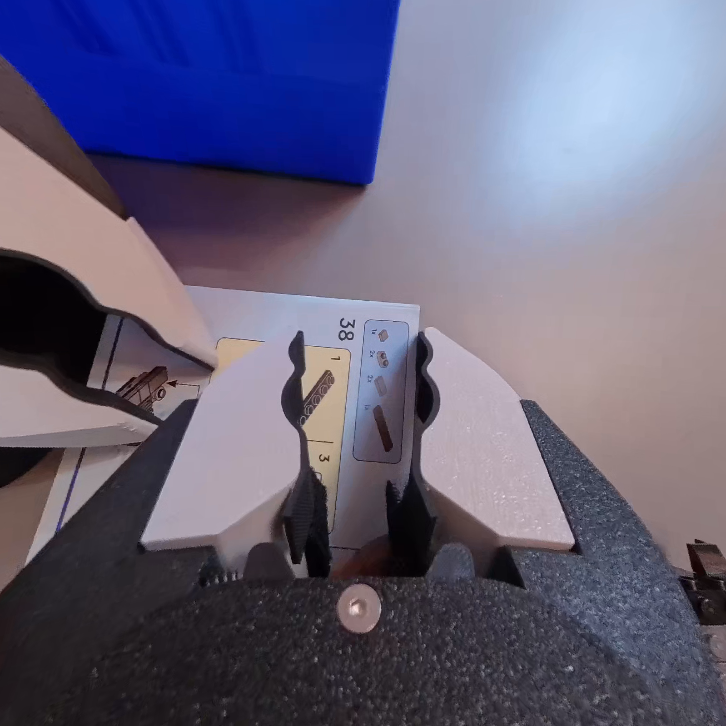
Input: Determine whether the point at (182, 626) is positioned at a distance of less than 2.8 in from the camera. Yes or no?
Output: Yes
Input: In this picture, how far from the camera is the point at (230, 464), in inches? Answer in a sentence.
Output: It's about 3.0 in away.
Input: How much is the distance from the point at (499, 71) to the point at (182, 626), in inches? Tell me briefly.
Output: Close to 9.8 in.
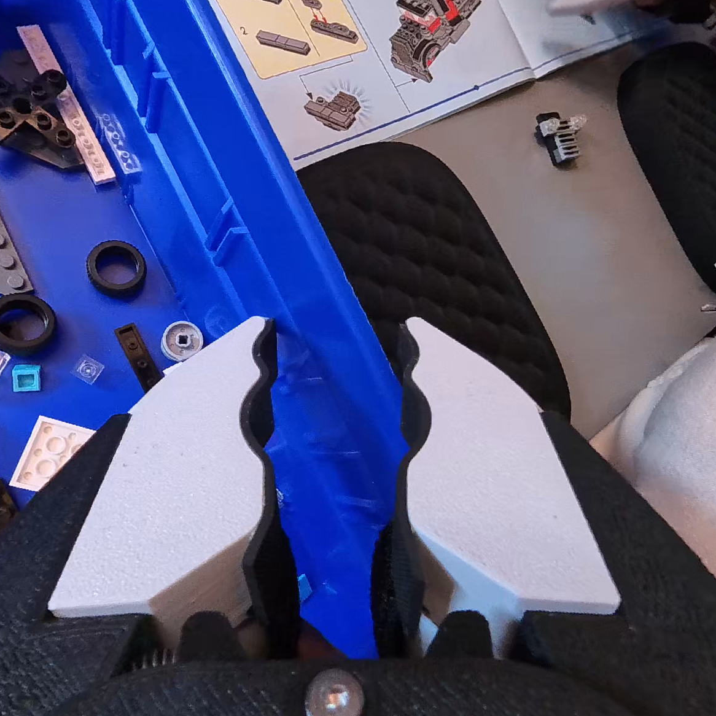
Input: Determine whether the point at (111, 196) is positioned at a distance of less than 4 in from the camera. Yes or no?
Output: No
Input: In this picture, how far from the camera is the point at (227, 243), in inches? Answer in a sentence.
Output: It's about 5.5 in away.
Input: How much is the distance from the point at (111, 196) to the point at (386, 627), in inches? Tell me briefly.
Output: Close to 7.2 in.
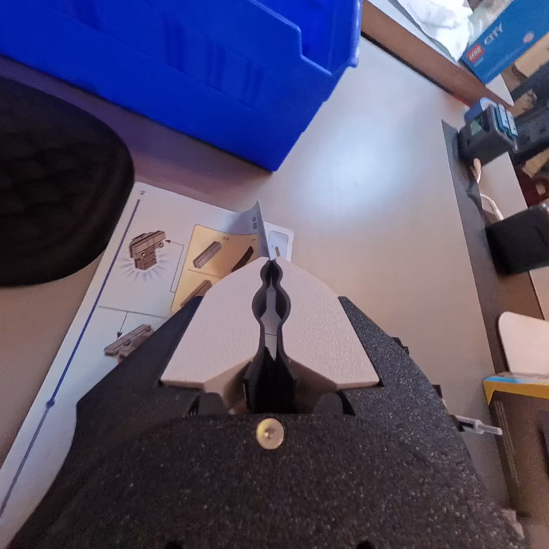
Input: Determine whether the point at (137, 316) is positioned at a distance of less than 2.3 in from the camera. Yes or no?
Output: No
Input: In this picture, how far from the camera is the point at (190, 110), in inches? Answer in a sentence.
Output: It's about 6.8 in away.
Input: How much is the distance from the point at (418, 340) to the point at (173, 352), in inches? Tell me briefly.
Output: Close to 8.8 in.
